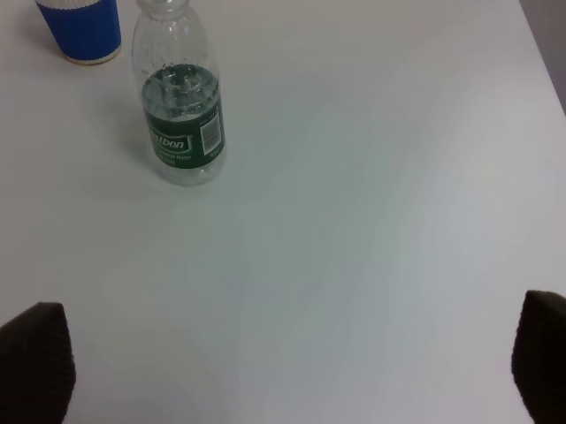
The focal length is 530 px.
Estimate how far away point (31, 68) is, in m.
0.536
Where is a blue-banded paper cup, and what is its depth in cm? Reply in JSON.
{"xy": [85, 26], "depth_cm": 49.6}
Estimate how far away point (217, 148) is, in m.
0.432
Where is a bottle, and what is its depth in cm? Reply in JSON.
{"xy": [175, 71], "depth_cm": 36.1}
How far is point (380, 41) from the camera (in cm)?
57.5
